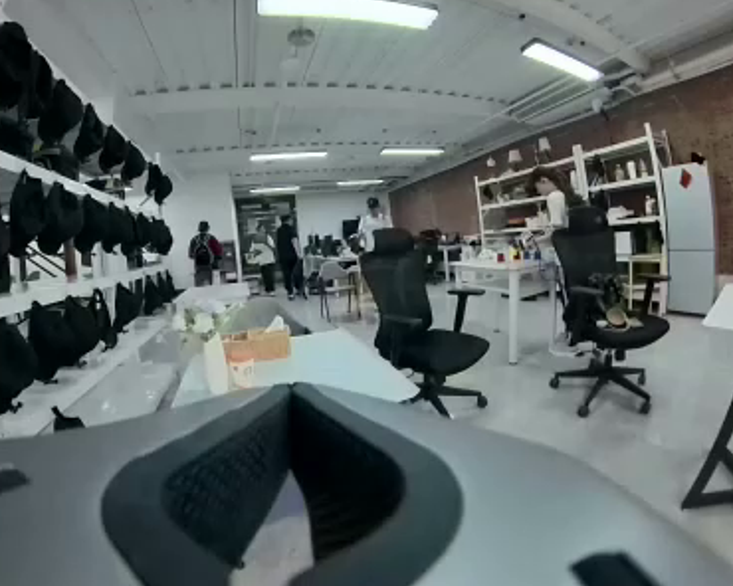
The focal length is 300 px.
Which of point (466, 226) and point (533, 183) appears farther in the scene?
point (466, 226)

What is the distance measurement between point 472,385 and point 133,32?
384.2 centimetres

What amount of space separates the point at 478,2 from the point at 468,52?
0.803 metres

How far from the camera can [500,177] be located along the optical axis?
4.726 metres

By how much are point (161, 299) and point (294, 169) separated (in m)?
4.251

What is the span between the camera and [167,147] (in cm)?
378.4

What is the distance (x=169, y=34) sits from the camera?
151.6 centimetres

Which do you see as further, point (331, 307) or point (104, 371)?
point (331, 307)

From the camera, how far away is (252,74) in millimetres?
2451

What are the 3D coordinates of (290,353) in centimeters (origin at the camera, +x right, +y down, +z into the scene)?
(-31.2, 26.1, 124.1)

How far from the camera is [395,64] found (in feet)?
8.927

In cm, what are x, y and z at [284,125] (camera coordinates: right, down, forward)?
(-114.6, -249.0, 388.6)

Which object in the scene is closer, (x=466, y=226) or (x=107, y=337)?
(x=107, y=337)

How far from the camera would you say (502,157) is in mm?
5019

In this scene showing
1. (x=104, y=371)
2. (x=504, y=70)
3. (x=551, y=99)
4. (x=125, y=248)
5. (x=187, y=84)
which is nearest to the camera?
(x=104, y=371)

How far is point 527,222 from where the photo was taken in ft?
14.997

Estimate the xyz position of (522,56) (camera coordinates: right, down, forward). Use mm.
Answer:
(1887, -2474, 2655)

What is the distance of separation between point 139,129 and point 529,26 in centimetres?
470.5

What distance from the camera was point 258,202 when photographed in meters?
5.308

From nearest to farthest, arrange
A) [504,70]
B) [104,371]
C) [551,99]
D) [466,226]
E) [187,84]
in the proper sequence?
1. [104,371]
2. [187,84]
3. [504,70]
4. [551,99]
5. [466,226]

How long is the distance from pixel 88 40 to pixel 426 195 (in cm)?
601.7

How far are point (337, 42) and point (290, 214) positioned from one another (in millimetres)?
3590

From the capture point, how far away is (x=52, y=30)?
88.1cm
